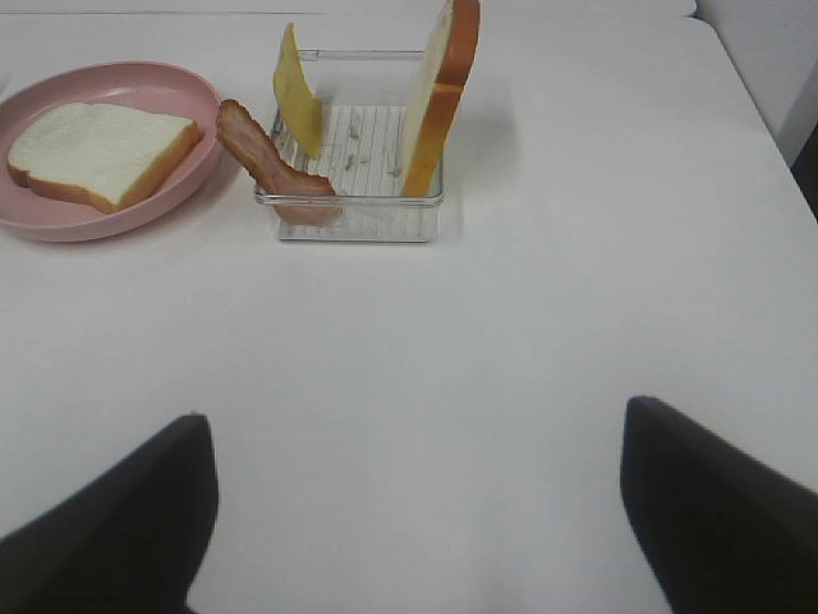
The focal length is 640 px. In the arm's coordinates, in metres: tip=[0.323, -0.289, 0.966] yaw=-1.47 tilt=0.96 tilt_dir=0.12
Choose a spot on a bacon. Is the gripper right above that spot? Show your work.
Bacon: pixel (239, 133)
Spot straight below the gripper: below the picture
Error right in the picture ≈ -0.113 m
Error up in the picture ≈ 0.283 m
Picture right, in the arm's axes = (cos(yaw), sin(yaw)) = (cos(-1.47), sin(-1.47)) = (0.101, -0.995)
Picture up, in the arm's axes = (-sin(yaw), cos(yaw)) = (0.995, 0.101)
Move = error right × picture right + error up × picture up = -0.113 × (0.101, -0.995) + 0.283 × (0.995, 0.101) = (0.270, 0.141) m
Target = tip + move = (0.323, -0.289) + (0.270, 0.141) = (0.593, -0.148) m
Length of the move = √(0.270² + 0.141²) = 0.305 m
Lined up (within 0.02 m)? 0.305 ≥ 0.02, so no
